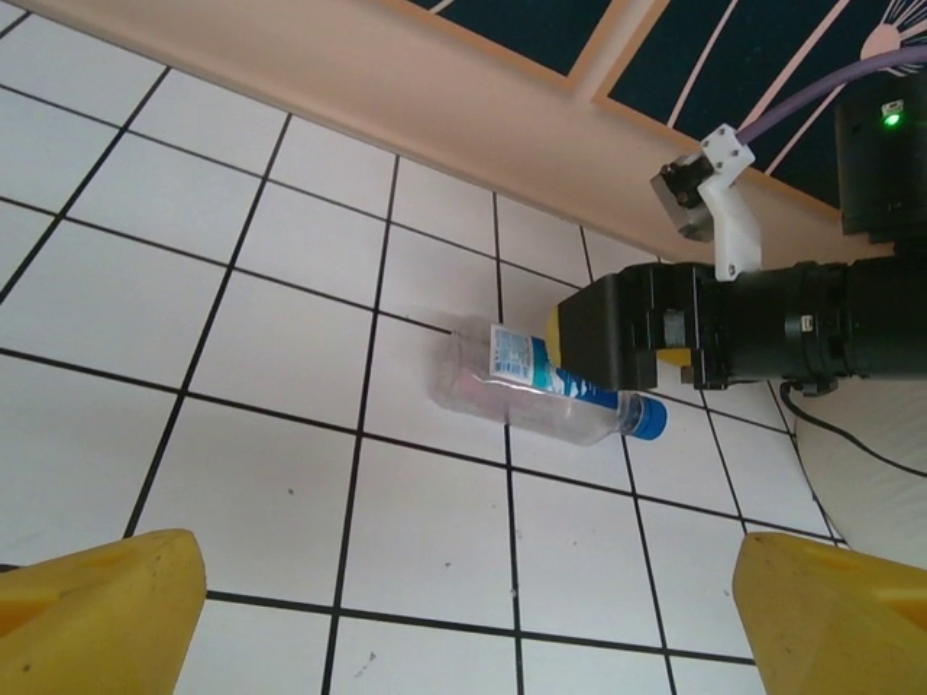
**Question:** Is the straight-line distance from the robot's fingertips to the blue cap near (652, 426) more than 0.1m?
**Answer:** Yes.

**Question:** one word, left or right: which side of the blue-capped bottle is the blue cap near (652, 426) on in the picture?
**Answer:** Right.

